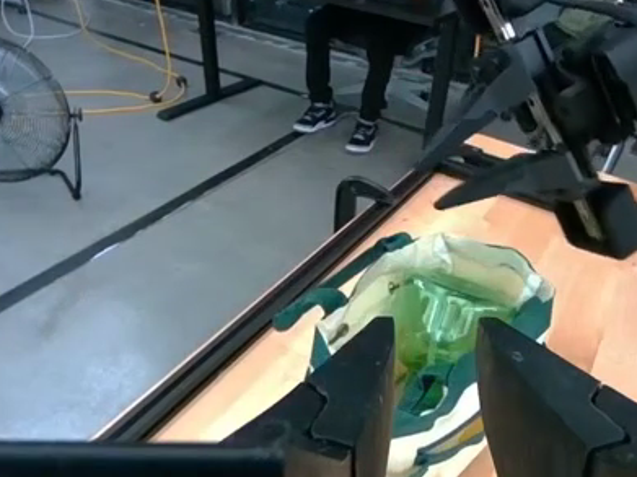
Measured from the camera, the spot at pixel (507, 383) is 80 mm away.
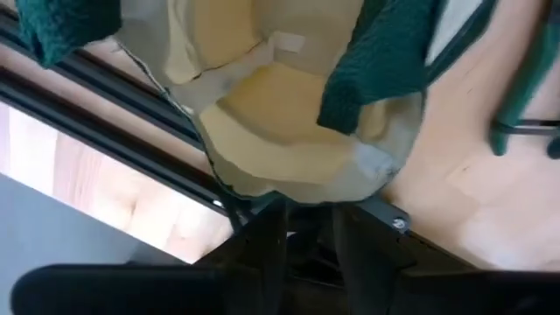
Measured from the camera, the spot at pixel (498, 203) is 247 mm away.
